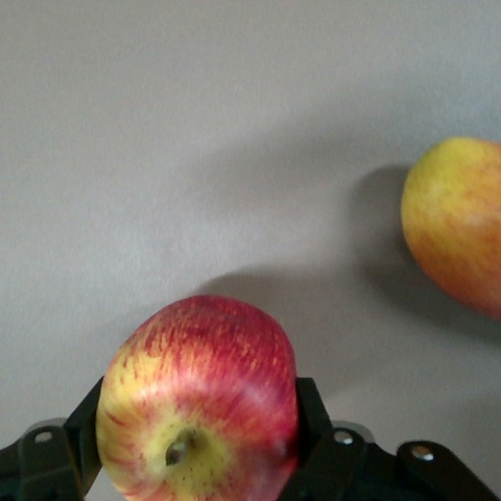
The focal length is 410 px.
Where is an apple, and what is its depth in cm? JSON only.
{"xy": [197, 411], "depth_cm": 11.5}
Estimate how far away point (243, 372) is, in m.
0.118
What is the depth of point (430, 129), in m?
0.174
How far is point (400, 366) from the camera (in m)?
0.187
